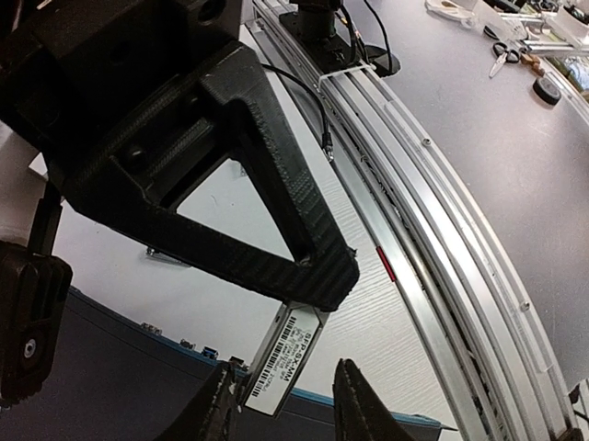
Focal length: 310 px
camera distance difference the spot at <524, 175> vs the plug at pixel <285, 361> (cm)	28
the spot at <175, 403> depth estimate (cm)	23
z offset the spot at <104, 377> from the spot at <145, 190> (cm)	17
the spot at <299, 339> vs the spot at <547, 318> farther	spot at <547, 318>
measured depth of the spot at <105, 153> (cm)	7
